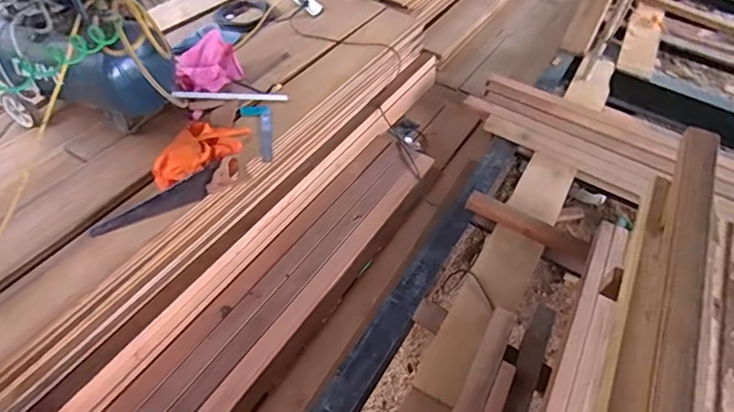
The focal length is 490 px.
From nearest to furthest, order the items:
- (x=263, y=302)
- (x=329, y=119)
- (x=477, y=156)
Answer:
1. (x=263, y=302)
2. (x=329, y=119)
3. (x=477, y=156)

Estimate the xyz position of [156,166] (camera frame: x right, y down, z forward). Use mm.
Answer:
(-669, -126, 1556)

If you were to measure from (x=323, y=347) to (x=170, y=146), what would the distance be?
83.5 centimetres

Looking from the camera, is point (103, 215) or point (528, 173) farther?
point (528, 173)

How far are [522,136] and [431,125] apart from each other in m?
0.44

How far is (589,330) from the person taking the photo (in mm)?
1444

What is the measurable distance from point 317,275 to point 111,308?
0.64m

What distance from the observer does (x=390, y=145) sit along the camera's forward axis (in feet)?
7.31

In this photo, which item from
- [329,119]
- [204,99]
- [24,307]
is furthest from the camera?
[329,119]

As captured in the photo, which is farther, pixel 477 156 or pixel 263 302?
pixel 477 156

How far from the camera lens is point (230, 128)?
67.90 inches

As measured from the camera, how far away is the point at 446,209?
1.99m

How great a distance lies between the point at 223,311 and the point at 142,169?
540 millimetres

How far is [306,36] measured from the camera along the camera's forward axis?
2.20 meters

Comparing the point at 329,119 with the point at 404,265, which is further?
the point at 329,119

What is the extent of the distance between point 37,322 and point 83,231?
0.30 m

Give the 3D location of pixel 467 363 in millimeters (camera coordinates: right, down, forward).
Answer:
(295, 464, 1435)

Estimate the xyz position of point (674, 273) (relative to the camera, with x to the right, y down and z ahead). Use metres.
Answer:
(0.577, 0.127, 0.918)

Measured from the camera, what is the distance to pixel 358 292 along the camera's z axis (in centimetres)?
175.4

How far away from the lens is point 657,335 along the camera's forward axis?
33.37 inches

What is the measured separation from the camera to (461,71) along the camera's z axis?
9.228 feet

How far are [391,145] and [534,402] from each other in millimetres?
1240

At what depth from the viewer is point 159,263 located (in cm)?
147.4
